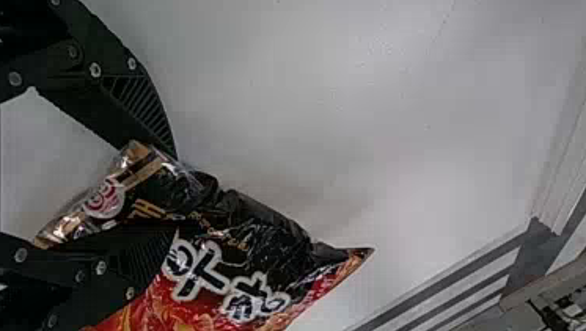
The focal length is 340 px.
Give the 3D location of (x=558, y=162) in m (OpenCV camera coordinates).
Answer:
(0.328, -0.004, 0.427)

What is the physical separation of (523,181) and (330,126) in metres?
0.34

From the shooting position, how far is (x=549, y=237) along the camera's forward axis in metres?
3.85

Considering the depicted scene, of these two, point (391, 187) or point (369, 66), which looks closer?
point (369, 66)

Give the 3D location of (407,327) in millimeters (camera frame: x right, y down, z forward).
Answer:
(1408, 1992, 4163)

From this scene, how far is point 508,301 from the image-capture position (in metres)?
5.44

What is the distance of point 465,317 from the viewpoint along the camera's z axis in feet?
17.17

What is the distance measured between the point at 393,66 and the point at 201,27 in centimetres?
13.1

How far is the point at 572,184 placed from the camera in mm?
432

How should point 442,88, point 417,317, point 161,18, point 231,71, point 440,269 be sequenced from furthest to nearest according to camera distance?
point 417,317
point 440,269
point 442,88
point 231,71
point 161,18

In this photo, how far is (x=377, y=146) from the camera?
28.4 centimetres

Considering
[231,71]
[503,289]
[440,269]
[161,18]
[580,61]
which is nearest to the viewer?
[161,18]

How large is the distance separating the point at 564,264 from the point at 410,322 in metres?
3.12

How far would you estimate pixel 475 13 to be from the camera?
23.1cm

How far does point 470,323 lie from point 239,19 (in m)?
6.90

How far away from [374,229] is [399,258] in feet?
0.36

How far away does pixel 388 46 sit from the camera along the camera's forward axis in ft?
0.73

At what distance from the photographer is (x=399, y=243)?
1.409 feet

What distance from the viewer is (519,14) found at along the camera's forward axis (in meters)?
0.25

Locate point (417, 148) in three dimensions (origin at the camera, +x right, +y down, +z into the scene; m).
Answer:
(0.110, -0.015, 0.307)

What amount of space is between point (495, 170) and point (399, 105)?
0.680 feet

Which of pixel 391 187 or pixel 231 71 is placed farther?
pixel 391 187
